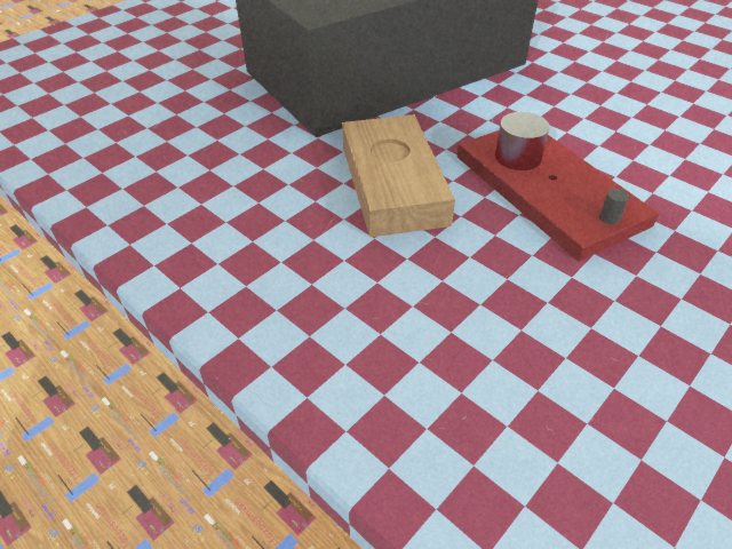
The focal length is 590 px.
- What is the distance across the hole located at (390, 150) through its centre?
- About 26 mm
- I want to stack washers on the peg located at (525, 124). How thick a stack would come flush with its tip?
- About 25 mm
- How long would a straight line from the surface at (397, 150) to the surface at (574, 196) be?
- About 115 mm
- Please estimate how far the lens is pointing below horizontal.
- About 46°
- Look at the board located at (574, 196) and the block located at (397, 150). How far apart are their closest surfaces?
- About 25 mm
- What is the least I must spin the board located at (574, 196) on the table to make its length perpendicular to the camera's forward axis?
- About 60°
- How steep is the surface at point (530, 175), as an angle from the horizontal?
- About 2°
